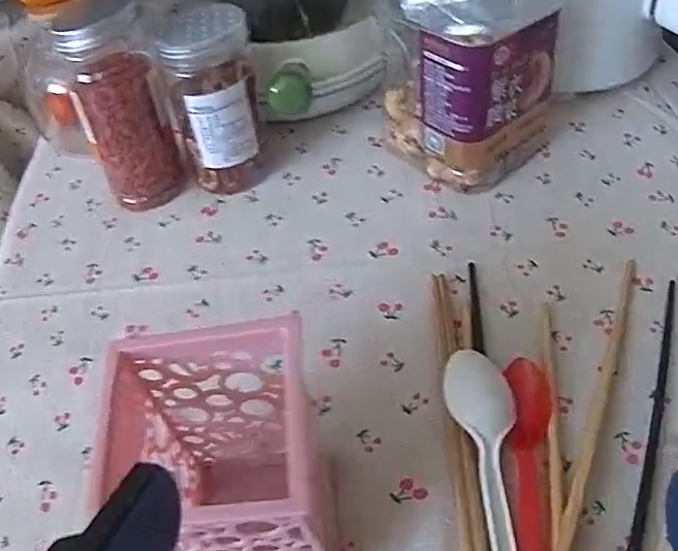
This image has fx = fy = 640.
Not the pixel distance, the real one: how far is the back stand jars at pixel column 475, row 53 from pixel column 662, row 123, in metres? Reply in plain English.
Between the back stand jars at pixel column 475, row 53 and pixel column 662, row 123, the distance is 0.204 metres.
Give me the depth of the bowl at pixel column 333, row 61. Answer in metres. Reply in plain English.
Looking through the camera, the bowl at pixel column 333, row 61 is about 0.426 metres away.
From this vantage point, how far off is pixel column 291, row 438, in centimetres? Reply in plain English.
Pixel column 291, row 438 has a depth from the camera of 19.6 centimetres.
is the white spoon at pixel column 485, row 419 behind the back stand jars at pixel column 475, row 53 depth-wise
Nope
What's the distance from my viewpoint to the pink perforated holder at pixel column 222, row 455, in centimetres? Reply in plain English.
The pink perforated holder at pixel column 222, row 455 is at a depth of 28.9 centimetres.
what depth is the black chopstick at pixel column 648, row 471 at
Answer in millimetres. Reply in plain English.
From the lens, the black chopstick at pixel column 648, row 471 is about 261 millimetres away.
